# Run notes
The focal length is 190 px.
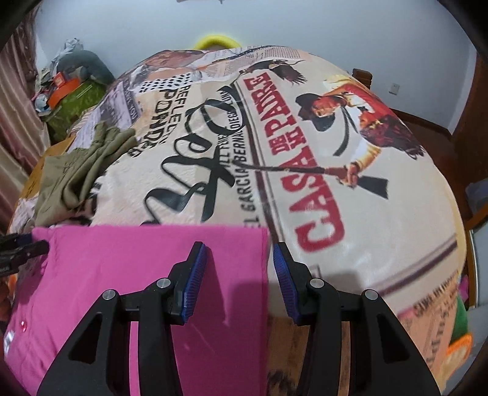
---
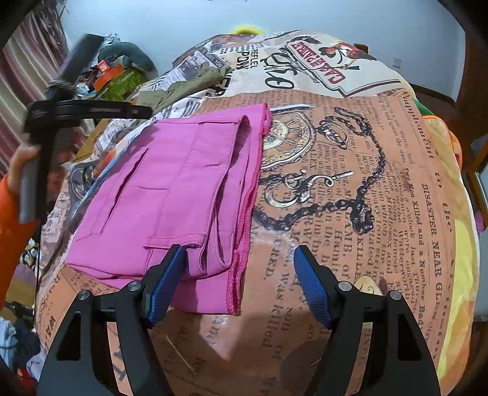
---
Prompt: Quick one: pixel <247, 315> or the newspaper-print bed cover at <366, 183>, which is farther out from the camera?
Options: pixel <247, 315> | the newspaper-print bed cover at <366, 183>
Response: the newspaper-print bed cover at <366, 183>

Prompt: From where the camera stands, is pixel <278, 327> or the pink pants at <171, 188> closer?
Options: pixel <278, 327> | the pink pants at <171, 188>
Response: pixel <278, 327>

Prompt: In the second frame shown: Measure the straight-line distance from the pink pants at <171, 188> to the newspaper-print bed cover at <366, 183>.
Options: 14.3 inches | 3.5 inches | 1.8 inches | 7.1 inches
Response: 7.1 inches

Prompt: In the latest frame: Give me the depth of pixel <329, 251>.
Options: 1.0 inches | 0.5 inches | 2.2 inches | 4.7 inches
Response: 4.7 inches

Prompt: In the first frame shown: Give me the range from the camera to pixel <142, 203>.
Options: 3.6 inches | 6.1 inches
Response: 6.1 inches

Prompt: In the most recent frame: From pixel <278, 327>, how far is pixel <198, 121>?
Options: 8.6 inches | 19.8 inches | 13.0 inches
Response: 8.6 inches

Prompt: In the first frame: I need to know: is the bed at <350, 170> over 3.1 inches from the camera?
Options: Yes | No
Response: Yes

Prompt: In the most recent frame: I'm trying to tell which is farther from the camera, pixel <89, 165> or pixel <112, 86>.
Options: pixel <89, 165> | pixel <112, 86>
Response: pixel <112, 86>

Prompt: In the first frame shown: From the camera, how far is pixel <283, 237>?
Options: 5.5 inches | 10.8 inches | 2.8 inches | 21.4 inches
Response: 5.5 inches

